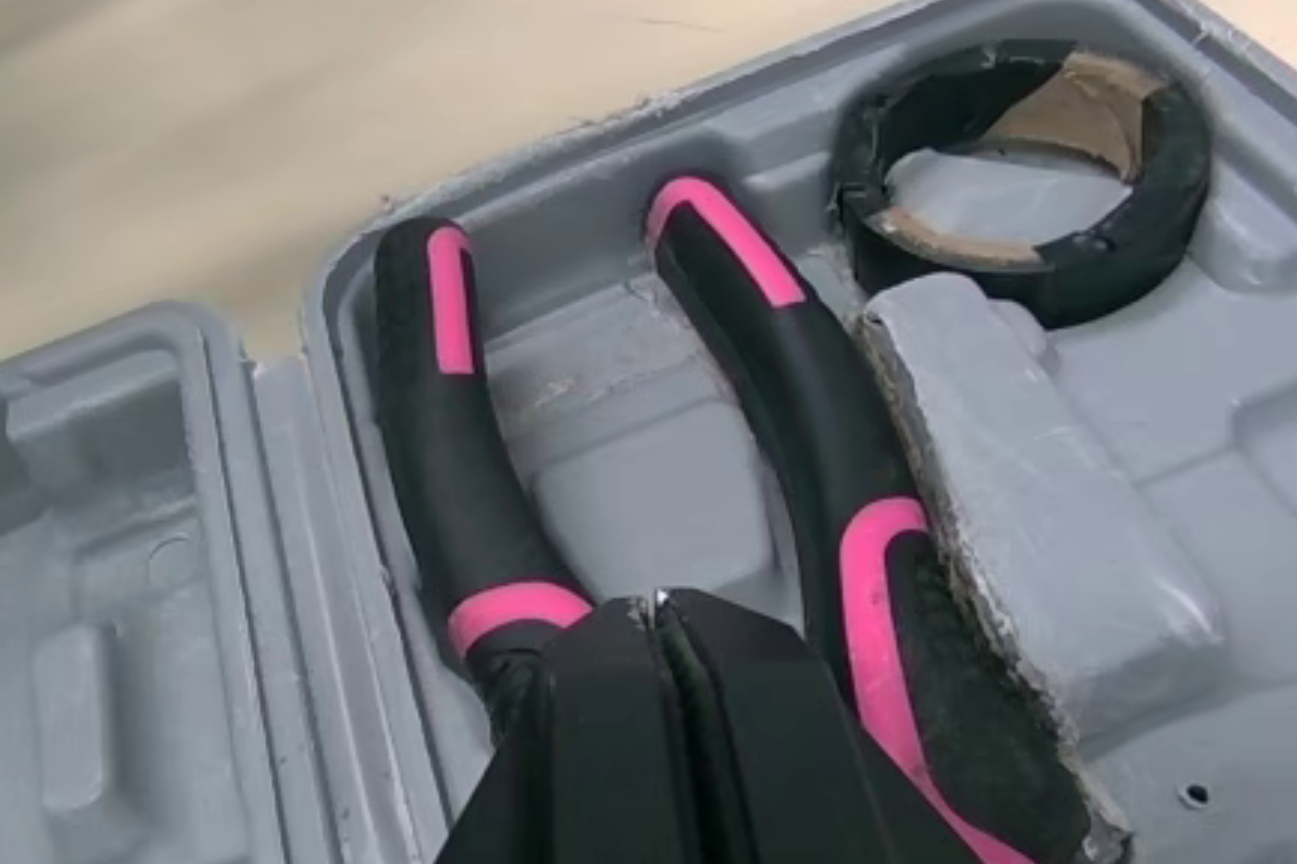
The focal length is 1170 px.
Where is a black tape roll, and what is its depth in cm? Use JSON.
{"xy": [1059, 97], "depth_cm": 15.8}
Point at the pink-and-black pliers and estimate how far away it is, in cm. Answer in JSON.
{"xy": [927, 689], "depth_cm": 10.9}
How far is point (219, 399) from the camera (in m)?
0.150
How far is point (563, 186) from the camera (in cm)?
16.3
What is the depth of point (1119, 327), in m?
0.149
